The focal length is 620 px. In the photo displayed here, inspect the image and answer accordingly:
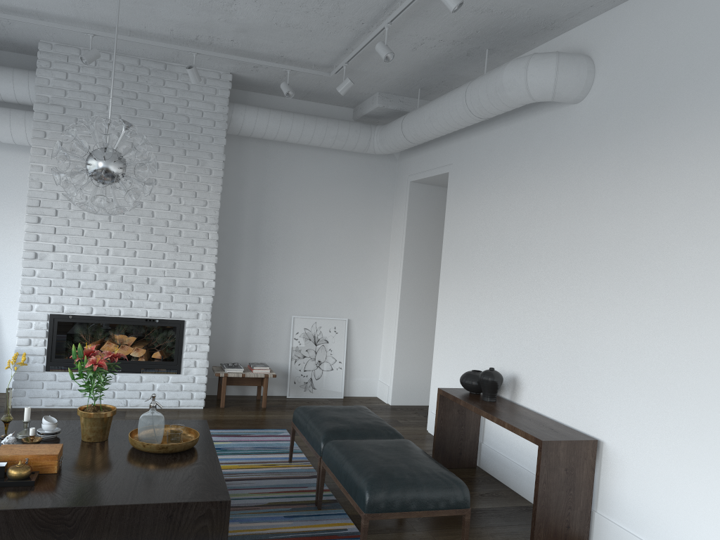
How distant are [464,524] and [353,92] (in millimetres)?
4394

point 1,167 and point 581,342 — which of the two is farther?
point 1,167

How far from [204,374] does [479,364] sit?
262cm

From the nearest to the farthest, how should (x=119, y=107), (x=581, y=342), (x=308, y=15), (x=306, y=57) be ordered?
(x=581, y=342)
(x=308, y=15)
(x=306, y=57)
(x=119, y=107)

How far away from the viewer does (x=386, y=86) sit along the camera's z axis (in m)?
5.95

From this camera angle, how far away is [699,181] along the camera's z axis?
3133 mm

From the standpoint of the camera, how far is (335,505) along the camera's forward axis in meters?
3.87

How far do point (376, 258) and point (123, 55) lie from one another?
130 inches

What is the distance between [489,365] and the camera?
491 cm

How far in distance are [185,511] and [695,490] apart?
2414 millimetres

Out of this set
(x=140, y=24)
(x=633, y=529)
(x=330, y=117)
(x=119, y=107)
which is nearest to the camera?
(x=633, y=529)

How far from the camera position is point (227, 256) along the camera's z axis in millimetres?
6575

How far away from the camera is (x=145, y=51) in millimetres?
5508

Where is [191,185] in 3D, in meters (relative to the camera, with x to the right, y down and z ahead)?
(-1.58, -0.80, 5.86)

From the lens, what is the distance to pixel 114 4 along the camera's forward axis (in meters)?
4.47

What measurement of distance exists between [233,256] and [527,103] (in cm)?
356

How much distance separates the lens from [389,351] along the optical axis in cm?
694

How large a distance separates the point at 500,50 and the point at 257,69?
7.46 feet

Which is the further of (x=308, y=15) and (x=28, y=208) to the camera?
(x=28, y=208)

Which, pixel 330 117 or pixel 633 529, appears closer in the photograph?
pixel 633 529

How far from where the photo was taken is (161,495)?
2832 mm

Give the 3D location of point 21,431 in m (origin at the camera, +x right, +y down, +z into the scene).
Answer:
(-1.88, 0.90, 3.47)

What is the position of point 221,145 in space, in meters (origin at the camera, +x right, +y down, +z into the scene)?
(-1.32, -1.18, 5.94)
